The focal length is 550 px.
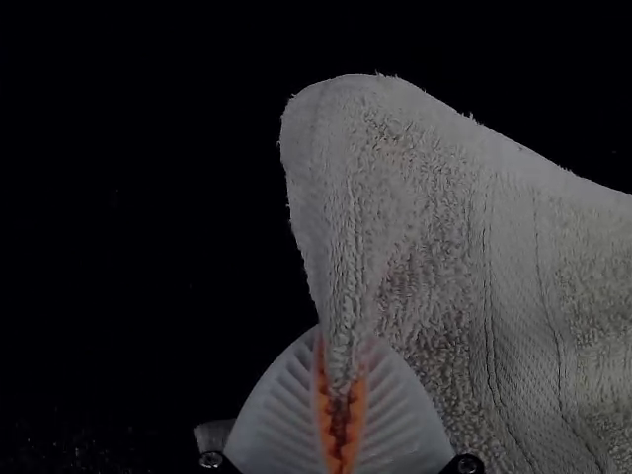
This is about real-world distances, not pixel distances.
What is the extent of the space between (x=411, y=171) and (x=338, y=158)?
0.074 feet

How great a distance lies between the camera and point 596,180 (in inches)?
8.99

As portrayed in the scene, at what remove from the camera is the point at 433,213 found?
6.00 inches

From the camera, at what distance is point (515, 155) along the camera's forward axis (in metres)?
0.163

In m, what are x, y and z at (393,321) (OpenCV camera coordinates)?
(0.013, 0.020, 0.143)

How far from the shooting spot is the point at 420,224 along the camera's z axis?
0.493ft

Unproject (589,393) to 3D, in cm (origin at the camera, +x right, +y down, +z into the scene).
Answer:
(7.9, 4.7, 15.3)

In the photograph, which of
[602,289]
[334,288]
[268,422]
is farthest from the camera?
[602,289]

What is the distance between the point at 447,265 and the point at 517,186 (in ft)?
0.117

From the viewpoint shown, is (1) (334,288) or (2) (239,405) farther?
(2) (239,405)

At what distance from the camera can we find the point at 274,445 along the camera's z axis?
9.8 cm

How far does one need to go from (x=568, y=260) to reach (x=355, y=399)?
9.1cm

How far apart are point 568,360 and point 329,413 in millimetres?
89

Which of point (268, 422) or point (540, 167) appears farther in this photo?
point (540, 167)

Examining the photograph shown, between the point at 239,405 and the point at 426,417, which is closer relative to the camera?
the point at 426,417

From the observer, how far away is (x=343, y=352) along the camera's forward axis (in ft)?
0.385

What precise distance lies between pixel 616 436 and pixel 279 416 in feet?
0.399

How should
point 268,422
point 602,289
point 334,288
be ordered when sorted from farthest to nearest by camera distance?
point 602,289 → point 334,288 → point 268,422

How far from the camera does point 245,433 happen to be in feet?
0.327

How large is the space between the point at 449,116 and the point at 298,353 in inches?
3.39

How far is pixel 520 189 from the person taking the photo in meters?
0.161

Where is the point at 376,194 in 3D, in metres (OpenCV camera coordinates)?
(0.009, -0.014, 0.145)

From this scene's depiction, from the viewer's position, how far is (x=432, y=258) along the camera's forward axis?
0.151m
